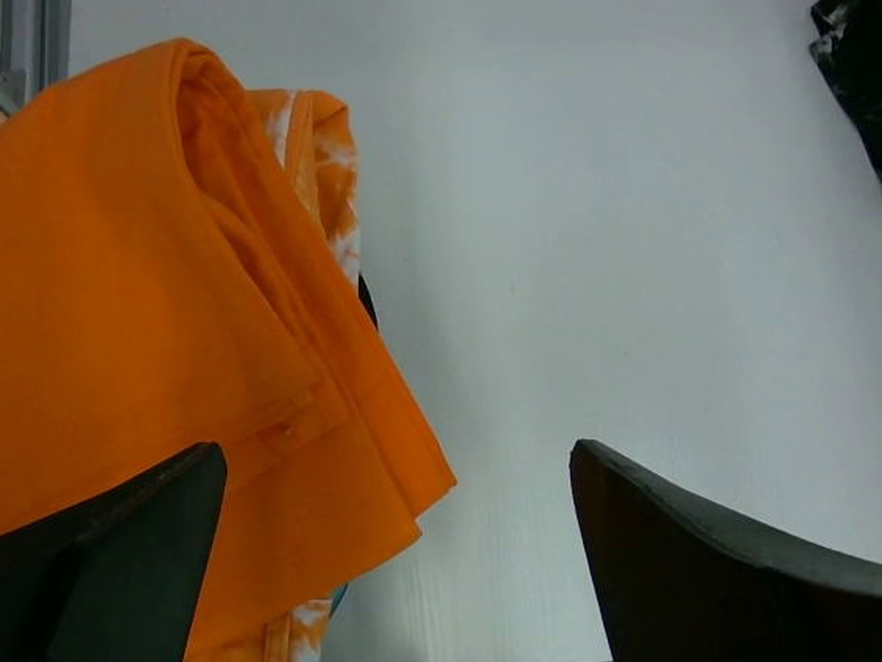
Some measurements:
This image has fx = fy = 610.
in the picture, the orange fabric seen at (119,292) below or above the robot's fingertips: above
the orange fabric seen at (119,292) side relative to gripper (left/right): left
